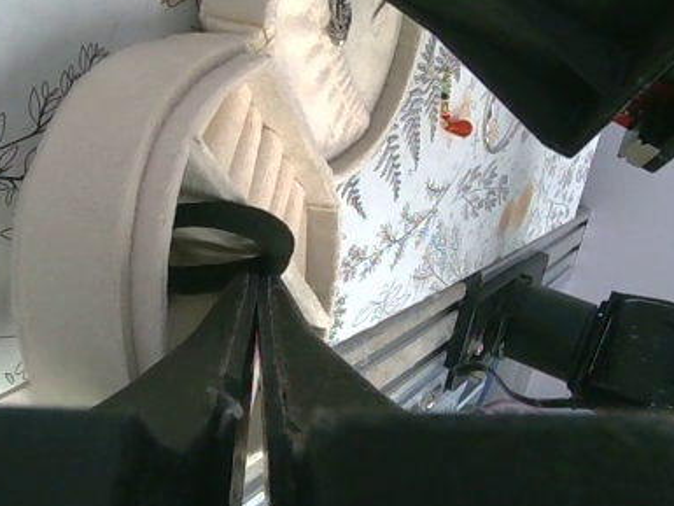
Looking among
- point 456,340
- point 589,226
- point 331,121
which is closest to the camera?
point 331,121

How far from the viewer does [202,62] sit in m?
0.130

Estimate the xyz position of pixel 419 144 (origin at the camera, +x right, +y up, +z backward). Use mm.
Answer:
(38, 51, -321)

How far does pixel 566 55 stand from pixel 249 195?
8.5 centimetres

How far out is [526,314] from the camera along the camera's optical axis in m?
0.521

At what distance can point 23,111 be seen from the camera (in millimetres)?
135

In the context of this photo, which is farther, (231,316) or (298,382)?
(231,316)

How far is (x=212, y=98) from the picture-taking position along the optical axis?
12.6 cm

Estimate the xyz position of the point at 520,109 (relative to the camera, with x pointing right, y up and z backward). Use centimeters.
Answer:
(4.9, 3.9, -18.8)

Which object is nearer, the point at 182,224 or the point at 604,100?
the point at 182,224

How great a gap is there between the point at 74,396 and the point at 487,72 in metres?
0.135

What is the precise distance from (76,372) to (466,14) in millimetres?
134

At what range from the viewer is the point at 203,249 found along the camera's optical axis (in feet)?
0.462

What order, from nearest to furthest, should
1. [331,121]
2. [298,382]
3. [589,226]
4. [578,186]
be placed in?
[298,382], [331,121], [578,186], [589,226]

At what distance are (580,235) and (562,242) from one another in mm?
86

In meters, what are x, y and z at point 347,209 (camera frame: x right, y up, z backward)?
(0.004, 0.018, -0.280)

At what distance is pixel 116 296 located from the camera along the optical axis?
0.363 feet

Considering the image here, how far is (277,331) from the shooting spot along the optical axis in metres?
0.108

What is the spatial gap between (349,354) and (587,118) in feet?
0.603

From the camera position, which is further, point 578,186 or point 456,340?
point 578,186

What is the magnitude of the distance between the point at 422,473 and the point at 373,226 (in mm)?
275

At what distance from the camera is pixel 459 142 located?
368 millimetres

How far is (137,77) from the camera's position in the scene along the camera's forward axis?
12.4 centimetres
